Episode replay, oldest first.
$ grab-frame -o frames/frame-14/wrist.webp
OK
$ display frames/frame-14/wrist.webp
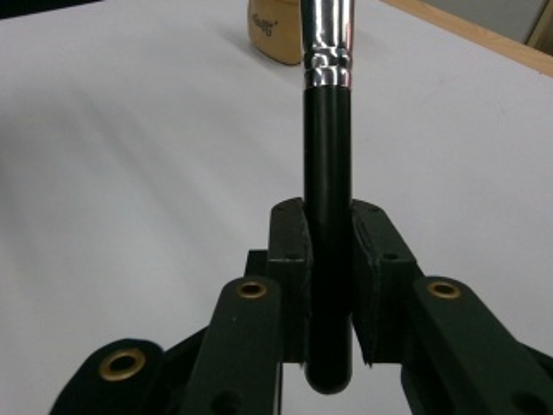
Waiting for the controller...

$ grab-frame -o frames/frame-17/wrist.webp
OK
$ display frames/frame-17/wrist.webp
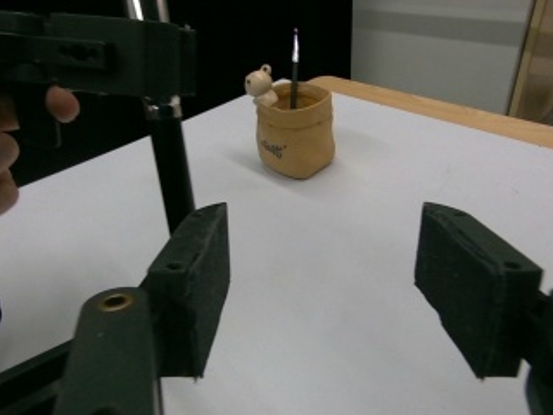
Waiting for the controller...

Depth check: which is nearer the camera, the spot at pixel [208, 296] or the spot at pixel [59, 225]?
The spot at pixel [208, 296]

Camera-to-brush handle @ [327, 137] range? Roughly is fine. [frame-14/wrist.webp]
8 centimeters

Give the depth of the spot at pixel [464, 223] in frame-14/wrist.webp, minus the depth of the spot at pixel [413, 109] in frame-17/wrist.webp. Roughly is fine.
-29 centimeters

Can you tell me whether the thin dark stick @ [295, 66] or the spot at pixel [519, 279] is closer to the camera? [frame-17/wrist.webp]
The spot at pixel [519, 279]

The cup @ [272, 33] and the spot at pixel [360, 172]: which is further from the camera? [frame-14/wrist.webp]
The cup @ [272, 33]

